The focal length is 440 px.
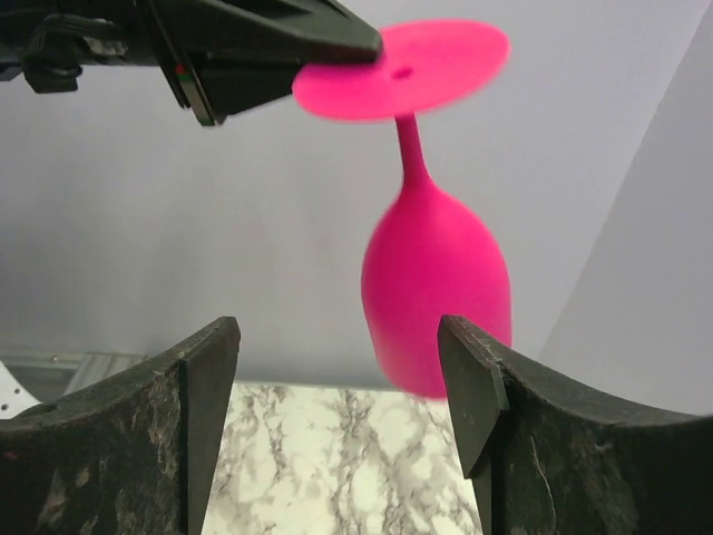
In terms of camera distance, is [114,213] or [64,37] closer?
[64,37]

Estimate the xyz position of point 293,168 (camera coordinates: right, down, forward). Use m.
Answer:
(-0.092, -0.142, 0.620)

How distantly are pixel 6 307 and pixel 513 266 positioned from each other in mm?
814

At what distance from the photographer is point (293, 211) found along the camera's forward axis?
2.138 feet

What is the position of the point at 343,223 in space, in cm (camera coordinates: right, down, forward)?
(-2.3, -7.1, 67.4)

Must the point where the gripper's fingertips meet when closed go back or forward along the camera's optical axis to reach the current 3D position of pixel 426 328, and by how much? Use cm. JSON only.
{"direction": "forward", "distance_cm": 4.8}

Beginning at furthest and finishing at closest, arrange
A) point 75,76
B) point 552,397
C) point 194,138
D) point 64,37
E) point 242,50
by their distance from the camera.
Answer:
point 194,138
point 75,76
point 64,37
point 242,50
point 552,397

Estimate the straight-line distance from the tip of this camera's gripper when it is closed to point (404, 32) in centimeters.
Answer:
11.2

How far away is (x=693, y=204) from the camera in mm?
602

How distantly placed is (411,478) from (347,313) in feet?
0.907

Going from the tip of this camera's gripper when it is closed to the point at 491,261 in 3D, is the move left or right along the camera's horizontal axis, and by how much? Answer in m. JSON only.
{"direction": "right", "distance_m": 0.065}

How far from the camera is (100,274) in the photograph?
25.73 inches

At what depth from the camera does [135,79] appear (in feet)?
1.741

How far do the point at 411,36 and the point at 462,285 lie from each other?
0.328 feet

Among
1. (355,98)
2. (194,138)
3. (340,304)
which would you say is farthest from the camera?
(340,304)

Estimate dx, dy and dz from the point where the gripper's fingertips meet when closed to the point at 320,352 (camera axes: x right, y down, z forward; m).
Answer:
(-0.062, 0.131, 0.640)

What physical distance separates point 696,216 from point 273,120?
592mm

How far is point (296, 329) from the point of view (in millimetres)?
756

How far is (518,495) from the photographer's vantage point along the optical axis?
8.1 cm

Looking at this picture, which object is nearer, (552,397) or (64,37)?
(552,397)

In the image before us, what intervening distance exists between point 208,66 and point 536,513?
7.47 inches

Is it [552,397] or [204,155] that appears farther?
[204,155]

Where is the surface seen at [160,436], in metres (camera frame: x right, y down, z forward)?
(-0.040, 0.034, 0.088)

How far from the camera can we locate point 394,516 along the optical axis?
0.589m

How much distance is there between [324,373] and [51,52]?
2.211 feet

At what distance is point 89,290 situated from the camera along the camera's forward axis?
0.663 metres

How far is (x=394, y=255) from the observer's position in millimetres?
190
